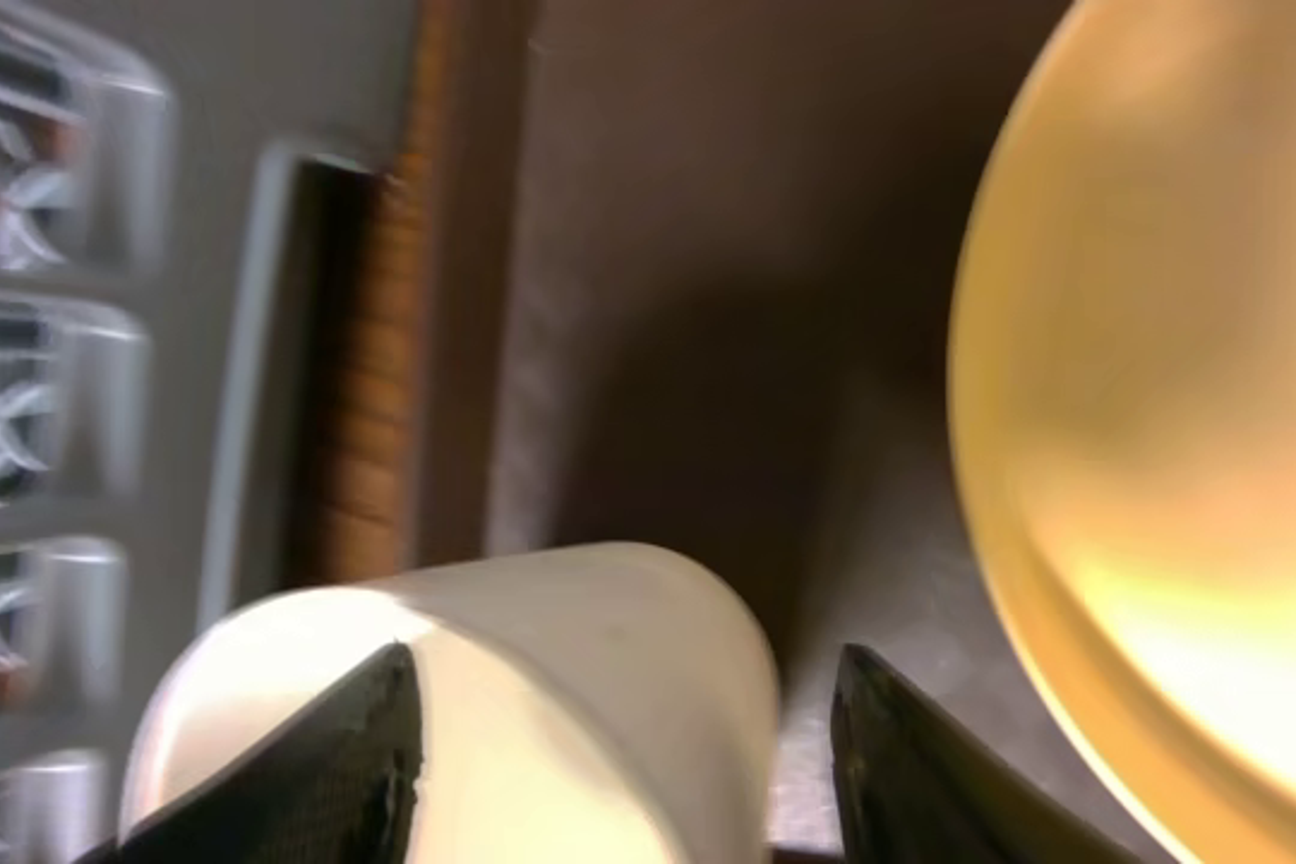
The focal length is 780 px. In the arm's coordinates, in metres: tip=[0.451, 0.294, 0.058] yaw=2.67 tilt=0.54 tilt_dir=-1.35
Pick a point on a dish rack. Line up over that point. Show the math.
Dish rack: pixel (104, 142)
Spot straight below the gripper: (727, 603)
Offset right in the image ≈ -0.089 m
Offset up in the image ≈ 0.080 m
Image right, in the arm's axes = (cos(yaw), sin(yaw)) = (cos(2.67), sin(2.67)) = (-0.891, 0.454)
Image up, in the arm's axes = (-sin(yaw), cos(yaw)) = (-0.454, -0.891)
Move = offset right × image right + offset up × image up = -0.089 × (-0.891, 0.454) + 0.080 × (-0.454, -0.891) = (0.043, -0.112) m
Goal = tip + move = (0.451, 0.294) + (0.043, -0.112) = (0.494, 0.182) m
Length of the move = √(0.043² + (-0.112)²) = 0.120 m
Lined up already (within 0.02 m)? 0.120 ≥ 0.02, so no
